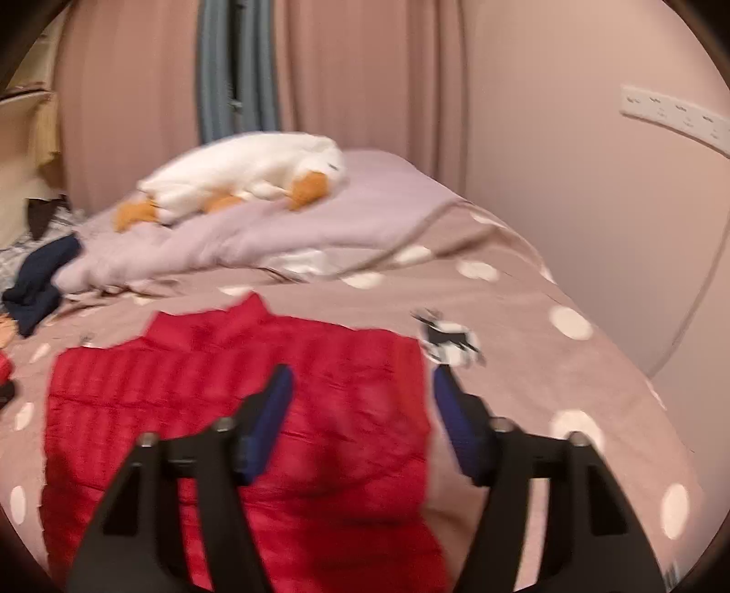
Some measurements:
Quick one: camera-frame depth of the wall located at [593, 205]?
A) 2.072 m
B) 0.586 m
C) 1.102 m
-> B)
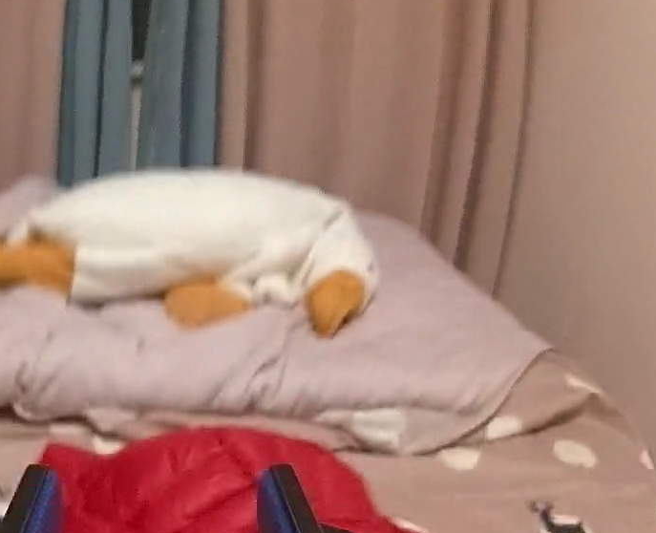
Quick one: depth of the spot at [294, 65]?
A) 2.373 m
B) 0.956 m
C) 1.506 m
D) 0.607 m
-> C)
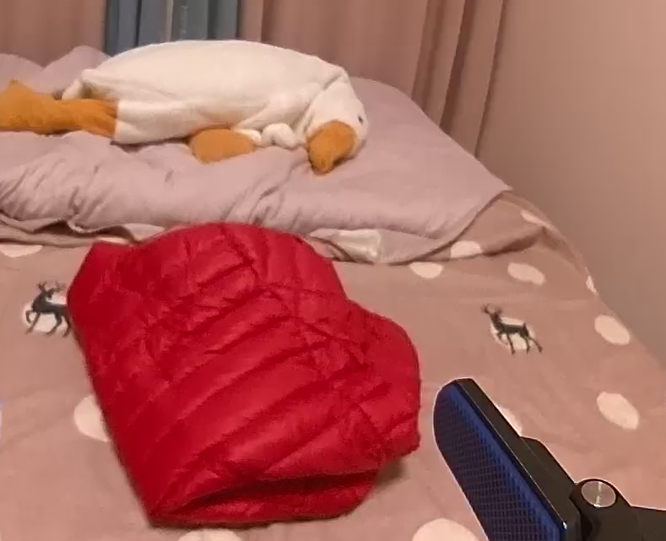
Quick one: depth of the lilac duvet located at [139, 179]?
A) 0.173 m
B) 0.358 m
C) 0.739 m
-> C)
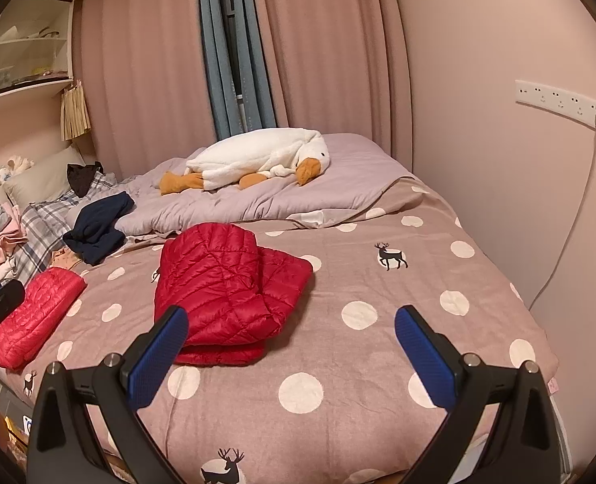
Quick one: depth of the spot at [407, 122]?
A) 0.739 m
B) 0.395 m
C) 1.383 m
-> C)
